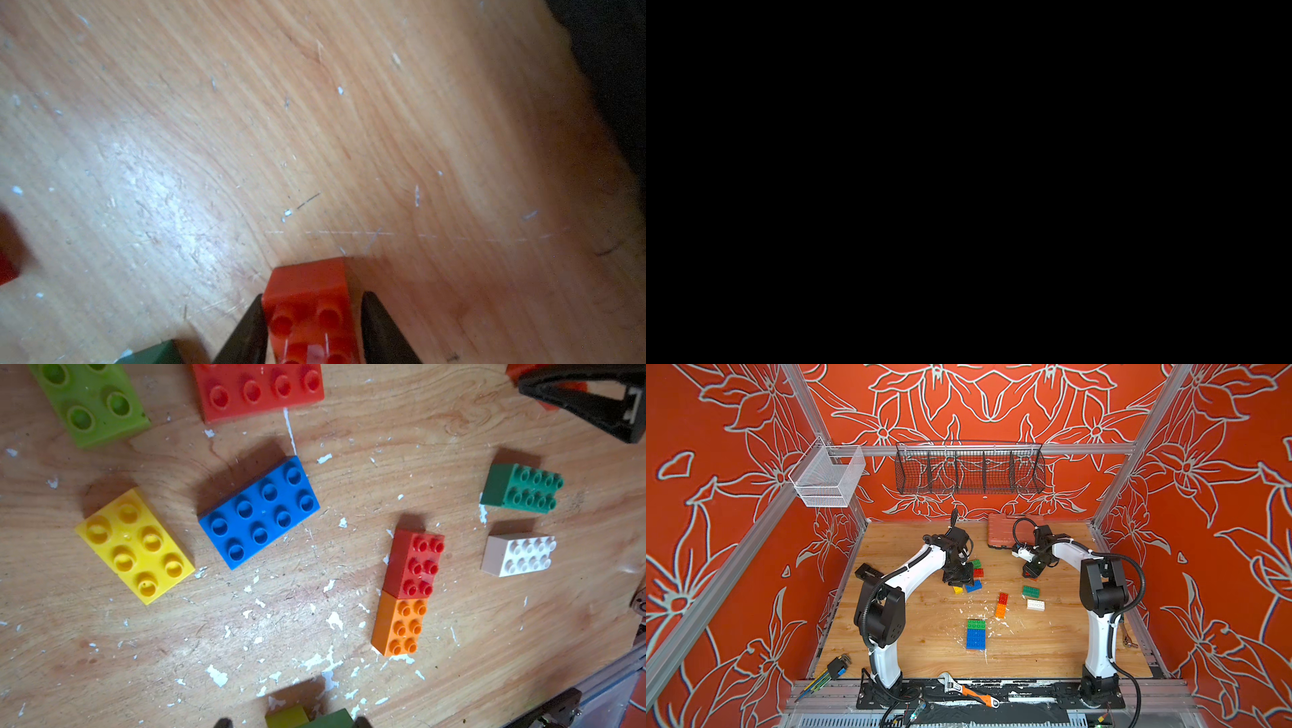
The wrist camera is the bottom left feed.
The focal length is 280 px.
Checking the red eight-stud brick at pixel column 256, row 373 against the lime brick at pixel column 84, row 386, the one with less depth is the lime brick.
The yellow six-stud brick at pixel column 134, row 545 is roughly 3 centimetres across.
Measured from the camera, the closer of the orange brick at pixel column 397, row 627 and the blue eight-stud brick at pixel column 260, row 512 is the blue eight-stud brick.
Based on the photo, the length of the blue eight-stud brick at pixel column 260, row 512 is estimated at 6 centimetres.
